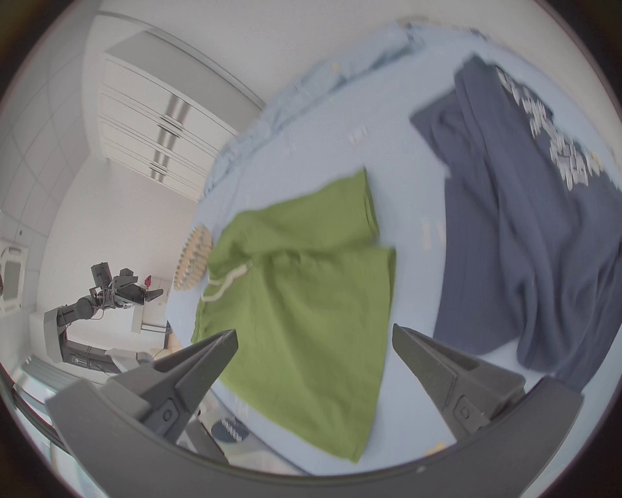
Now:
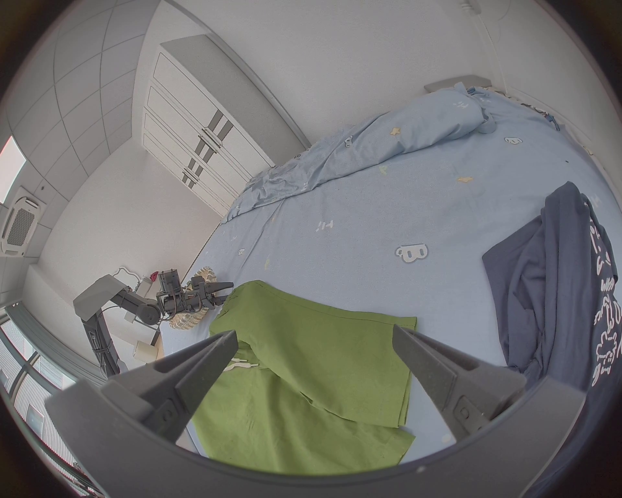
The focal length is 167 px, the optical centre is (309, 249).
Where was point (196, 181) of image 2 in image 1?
[164, 172]
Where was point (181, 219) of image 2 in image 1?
[160, 215]
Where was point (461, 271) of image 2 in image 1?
[395, 133]
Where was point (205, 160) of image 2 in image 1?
[170, 148]
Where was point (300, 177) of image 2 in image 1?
[263, 127]
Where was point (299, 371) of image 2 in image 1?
[282, 233]
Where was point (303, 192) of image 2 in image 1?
[268, 140]
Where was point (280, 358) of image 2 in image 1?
[266, 231]
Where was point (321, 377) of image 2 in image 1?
[300, 229]
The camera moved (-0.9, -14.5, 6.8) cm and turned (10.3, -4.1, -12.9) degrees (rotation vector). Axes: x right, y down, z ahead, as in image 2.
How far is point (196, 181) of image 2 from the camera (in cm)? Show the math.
Same point in image 1: (164, 172)
Lens distortion: too large to triangulate
Depth ≈ 178.7 cm
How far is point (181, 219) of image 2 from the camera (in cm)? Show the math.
Same point in image 1: (160, 215)
Lens distortion: too large to triangulate
Depth ≈ 213.6 cm
